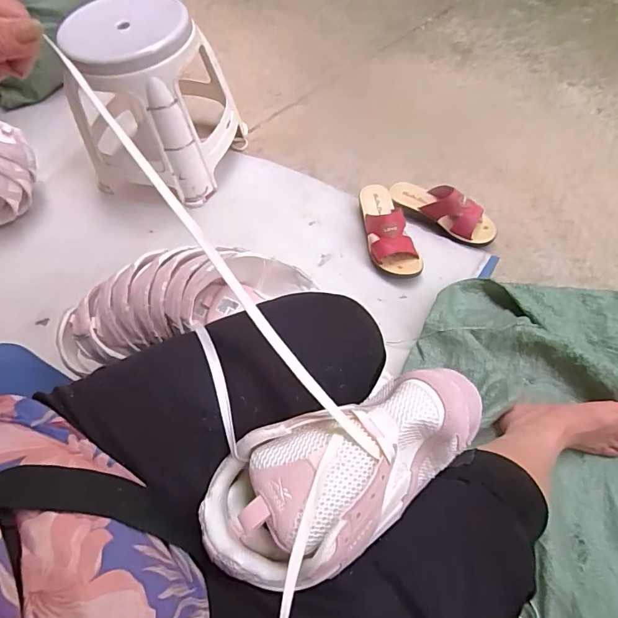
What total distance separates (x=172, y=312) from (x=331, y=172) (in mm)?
626

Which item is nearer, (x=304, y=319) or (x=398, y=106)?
(x=304, y=319)

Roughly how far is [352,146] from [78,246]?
66.1 centimetres

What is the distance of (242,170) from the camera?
1036 mm

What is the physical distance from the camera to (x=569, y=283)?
83.0cm

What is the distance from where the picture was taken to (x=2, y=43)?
10.88 inches

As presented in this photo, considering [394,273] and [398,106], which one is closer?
[394,273]

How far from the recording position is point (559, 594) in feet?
1.789

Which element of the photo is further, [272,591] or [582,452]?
[582,452]

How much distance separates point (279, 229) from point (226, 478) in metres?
0.662

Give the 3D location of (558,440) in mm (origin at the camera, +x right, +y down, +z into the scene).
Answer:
(330, 174, 587)

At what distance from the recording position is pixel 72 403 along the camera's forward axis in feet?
1.115

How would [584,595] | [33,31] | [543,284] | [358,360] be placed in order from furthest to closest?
[543,284]
[584,595]
[358,360]
[33,31]

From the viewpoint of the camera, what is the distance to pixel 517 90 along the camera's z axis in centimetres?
111.6

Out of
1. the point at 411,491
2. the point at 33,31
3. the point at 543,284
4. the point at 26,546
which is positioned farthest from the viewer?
the point at 543,284

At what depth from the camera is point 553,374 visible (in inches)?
28.45

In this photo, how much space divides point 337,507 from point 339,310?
0.182 metres

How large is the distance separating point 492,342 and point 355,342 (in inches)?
16.82

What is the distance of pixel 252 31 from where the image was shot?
133.8 centimetres

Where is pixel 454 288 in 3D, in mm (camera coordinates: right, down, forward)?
(271, -39, 824)

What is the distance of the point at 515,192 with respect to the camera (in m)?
0.947

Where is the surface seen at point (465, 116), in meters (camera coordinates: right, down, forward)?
(0.378, -0.465, 1.072)

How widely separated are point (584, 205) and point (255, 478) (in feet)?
3.045
